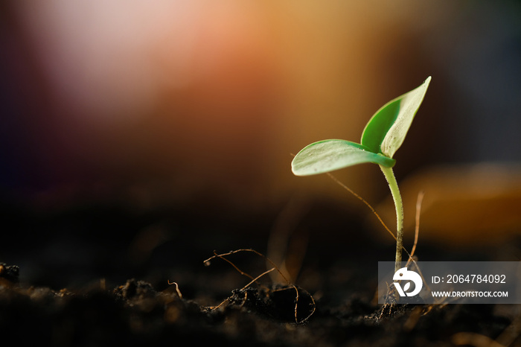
est. distance the point at (380, 123) to the green leaf at (334, 157): 0.034 m
farther item, the plant stem at (398, 214) vs the green leaf at (334, 157): the plant stem
distance between the plant stem at (398, 214) and the point at (277, 293): 0.047 m
